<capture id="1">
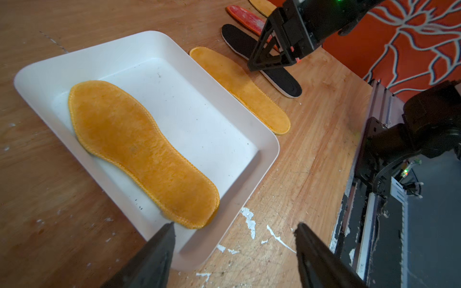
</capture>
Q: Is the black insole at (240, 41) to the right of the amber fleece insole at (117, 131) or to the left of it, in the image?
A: Right.
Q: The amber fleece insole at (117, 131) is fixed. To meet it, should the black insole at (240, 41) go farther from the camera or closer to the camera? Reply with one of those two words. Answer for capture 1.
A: Closer.
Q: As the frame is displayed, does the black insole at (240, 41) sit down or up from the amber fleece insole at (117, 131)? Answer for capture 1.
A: Up.
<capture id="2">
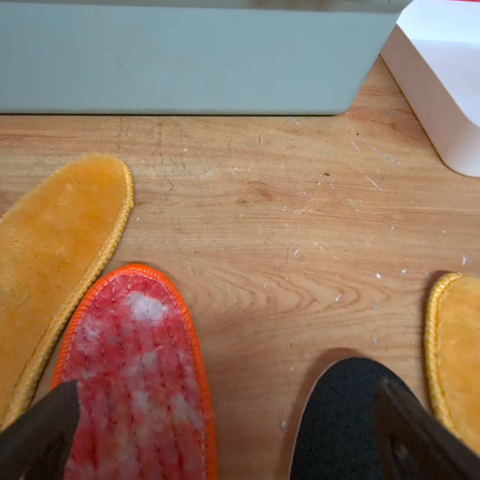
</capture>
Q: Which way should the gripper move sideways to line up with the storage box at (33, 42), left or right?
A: Left.
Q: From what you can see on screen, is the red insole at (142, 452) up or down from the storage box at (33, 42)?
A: Down.
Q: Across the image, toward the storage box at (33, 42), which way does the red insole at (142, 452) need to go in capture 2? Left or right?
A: Left.
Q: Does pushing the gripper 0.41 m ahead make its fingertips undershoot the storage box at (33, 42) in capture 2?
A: No.
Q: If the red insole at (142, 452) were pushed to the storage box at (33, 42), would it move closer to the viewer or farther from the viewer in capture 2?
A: Farther.
